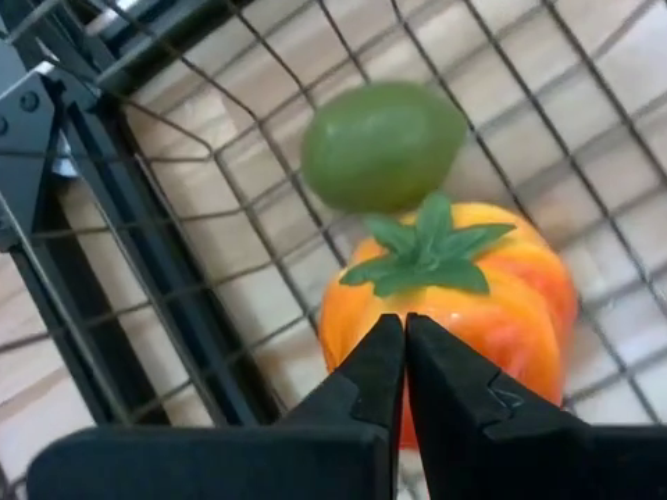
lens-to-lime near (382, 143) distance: 5.9 in
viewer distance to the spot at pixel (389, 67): 7.4 in
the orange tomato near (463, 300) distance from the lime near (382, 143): 2.4 in
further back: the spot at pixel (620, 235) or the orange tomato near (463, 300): the spot at pixel (620, 235)
